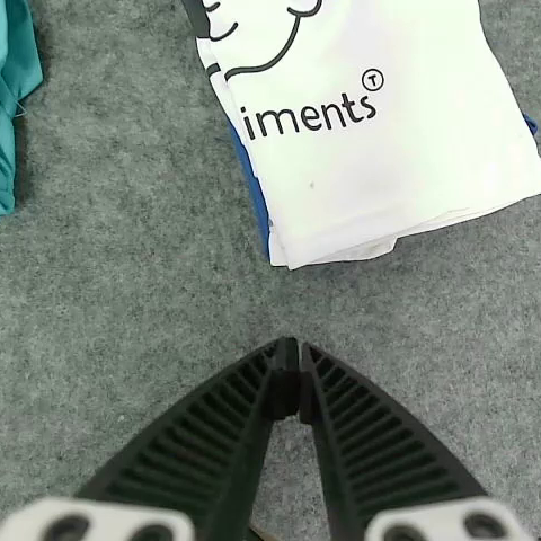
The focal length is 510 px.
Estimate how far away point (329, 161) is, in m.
0.255
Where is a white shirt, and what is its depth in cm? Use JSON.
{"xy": [378, 123], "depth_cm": 26.8}
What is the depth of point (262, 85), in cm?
25.3
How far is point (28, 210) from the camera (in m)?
0.256
